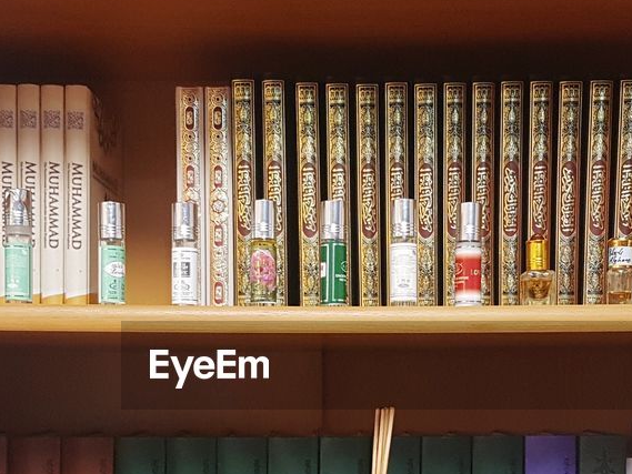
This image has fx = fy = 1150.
Input: Work out how far the spot at (267, 195) is from the perfume bottle with silver cap at (18, 245). (Unit: inches)
Output: 7.3
Input: Work out how far the spot at (169, 399) is from the spot at (461, 144). (Unit: inches)
Output: 13.3
Input: Estimate how far from the lens the spot at (267, 195) is. (Unit: inches)
Output: 33.9
Input: is the perfume bottle with silver cap at (18, 245) more distant from the lens than the spot at (169, 399)
True or false?
Output: false
Input: what is distance of the spot at (461, 144) to the camera
(Unit: inches)
Output: 33.9
Input: camera to the spot at (193, 133) distance pls
(Unit: inches)
Output: 34.0
